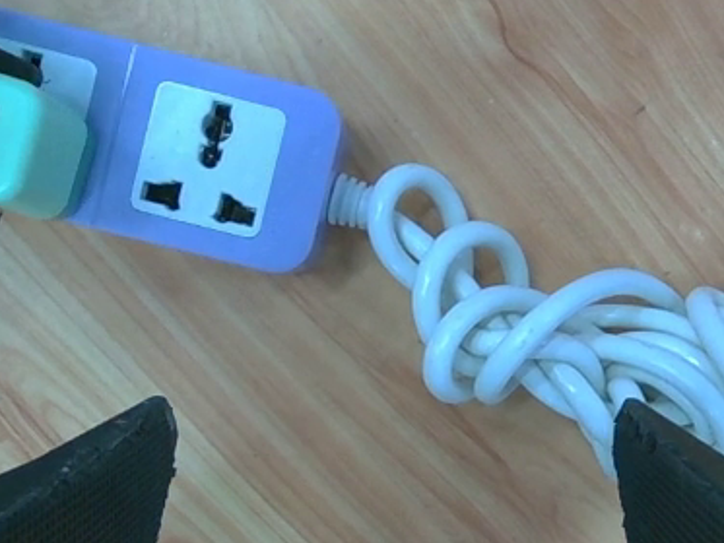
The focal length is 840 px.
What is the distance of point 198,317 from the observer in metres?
0.249

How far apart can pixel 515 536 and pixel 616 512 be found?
3.2cm

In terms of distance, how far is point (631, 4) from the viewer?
9.60 inches

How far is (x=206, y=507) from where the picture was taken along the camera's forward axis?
250mm

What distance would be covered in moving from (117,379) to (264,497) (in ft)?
0.183

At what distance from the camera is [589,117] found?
0.803ft

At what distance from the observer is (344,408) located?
24.8cm

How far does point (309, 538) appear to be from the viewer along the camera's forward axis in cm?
24.9

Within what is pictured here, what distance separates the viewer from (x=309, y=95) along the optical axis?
0.710 feet

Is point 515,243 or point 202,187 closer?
point 202,187

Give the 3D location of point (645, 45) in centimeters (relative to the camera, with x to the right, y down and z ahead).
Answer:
(8.4, -6.7, 24.4)

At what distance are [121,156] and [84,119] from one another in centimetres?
1.3

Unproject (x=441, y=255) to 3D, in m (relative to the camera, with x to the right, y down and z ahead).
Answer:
(0.021, -0.004, 0.213)

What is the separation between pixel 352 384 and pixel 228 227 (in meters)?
0.064

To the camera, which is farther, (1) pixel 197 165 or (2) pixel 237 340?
(2) pixel 237 340

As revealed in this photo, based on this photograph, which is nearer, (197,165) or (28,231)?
(197,165)

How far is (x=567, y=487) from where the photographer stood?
0.246 meters

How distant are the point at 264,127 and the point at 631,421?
0.124 meters

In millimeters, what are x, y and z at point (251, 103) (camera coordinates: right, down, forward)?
(-27, -42, 215)

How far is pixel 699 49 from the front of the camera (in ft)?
0.798

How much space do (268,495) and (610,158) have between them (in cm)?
14.3
